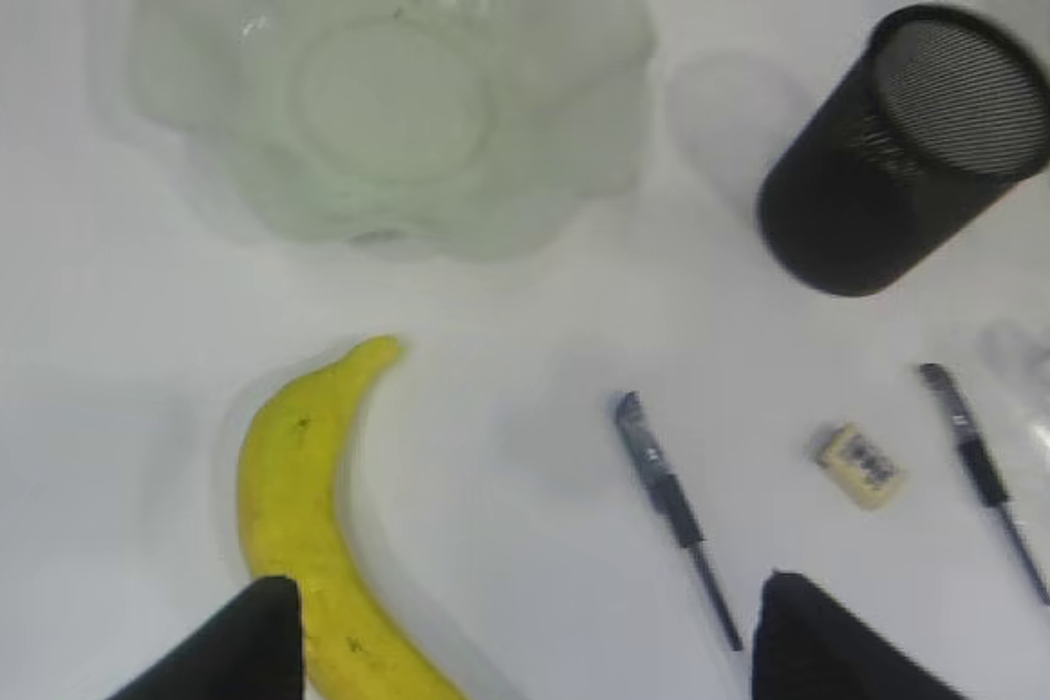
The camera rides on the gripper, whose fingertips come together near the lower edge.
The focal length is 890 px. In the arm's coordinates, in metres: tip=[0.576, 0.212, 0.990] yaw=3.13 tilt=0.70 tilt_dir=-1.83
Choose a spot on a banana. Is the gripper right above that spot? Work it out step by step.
Banana: at (378, 652)
Going straight down, the gripper lands at: (408, 676)
Offset right in the image ≈ -0.011 m
Offset up in the image ≈ 0.008 m
Image right, in the arm's axes = (cos(yaw), sin(yaw)) = (cos(3.13), sin(3.13)) = (-1.000, 0.012)
Image up, in the arm's axes = (-sin(yaw), cos(yaw)) = (-0.012, -1.000)
Move = offset right · image right + offset up · image up = -0.011 · (-1.000, 0.012) + 0.008 · (-0.012, -1.000) = (0.011, -0.008) m
Goal = tip + move = (0.576, 0.212) + (0.011, -0.008) = (0.587, 0.204) m
Distance to move = √(0.011² + (-0.008)²) = 0.014 m
Lined up (within 0.02 m)? 0.014 < 0.02, so yes
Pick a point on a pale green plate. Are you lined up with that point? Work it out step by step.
Pale green plate: at (385, 118)
Going straight down, the gripper lands at: (408, 676)
Offset right in the image ≈ -0.017 m
Offset up in the image ≈ 0.243 m
Image right, in the arm's axes = (cos(yaw), sin(yaw)) = (cos(3.13), sin(3.13)) = (-1.000, 0.012)
Image up, in the arm's axes = (-sin(yaw), cos(yaw)) = (-0.012, -1.000)
Move = offset right · image right + offset up · image up = -0.017 · (-1.000, 0.012) + 0.243 · (-0.012, -1.000) = (0.014, -0.243) m
Goal = tip + move = (0.576, 0.212) + (0.014, -0.243) = (0.590, -0.031) m
Distance to move = √(0.014² + (-0.243)²) = 0.243 m
Lined up (within 0.02 m)? 0.243 ≥ 0.02, so no
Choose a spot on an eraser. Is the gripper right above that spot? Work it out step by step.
Eraser: at (861, 467)
Going straight down, the gripper lands at: (408, 676)
Offset right in the image ≈ 0.193 m
Offset up in the image ≈ 0.088 m
Image right, in the arm's axes = (cos(yaw), sin(yaw)) = (cos(3.13), sin(3.13)) = (-1.000, 0.012)
Image up, in the arm's axes = (-sin(yaw), cos(yaw)) = (-0.012, -1.000)
Move = offset right · image right + offset up · image up = 0.193 · (-1.000, 0.012) + 0.088 · (-0.012, -1.000) = (-0.194, -0.086) m
Goal = tip + move = (0.576, 0.212) + (-0.194, -0.086) = (0.382, 0.126) m
Distance to move = √((-0.194)² + (-0.086)²) = 0.212 m
Lined up (within 0.02 m)? 0.212 ≥ 0.02, so no
